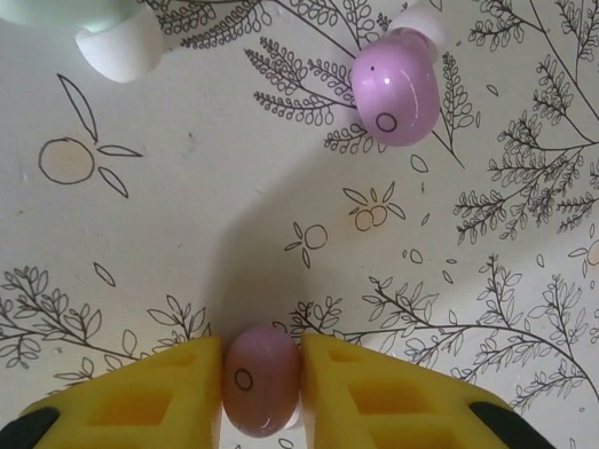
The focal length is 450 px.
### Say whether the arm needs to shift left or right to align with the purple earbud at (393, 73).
The purple earbud at (393, 73)? right.

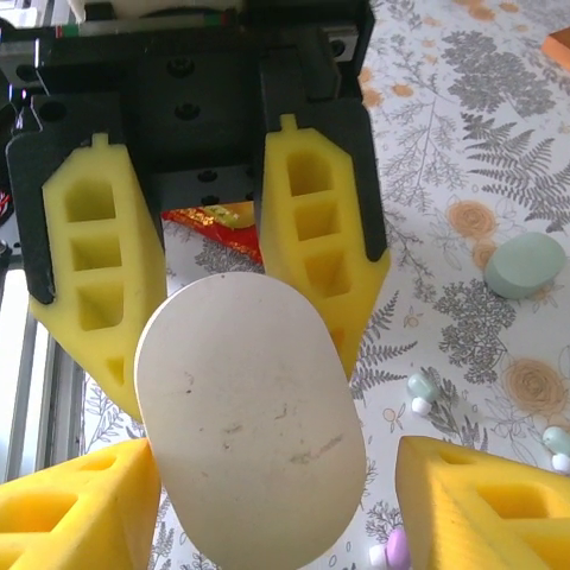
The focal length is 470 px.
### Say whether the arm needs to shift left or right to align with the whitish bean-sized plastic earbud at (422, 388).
The whitish bean-sized plastic earbud at (422, 388)? right.

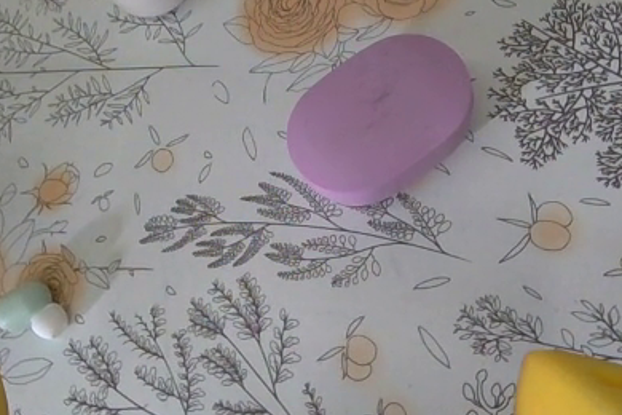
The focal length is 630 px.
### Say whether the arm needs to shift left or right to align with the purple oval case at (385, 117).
The purple oval case at (385, 117)? right.

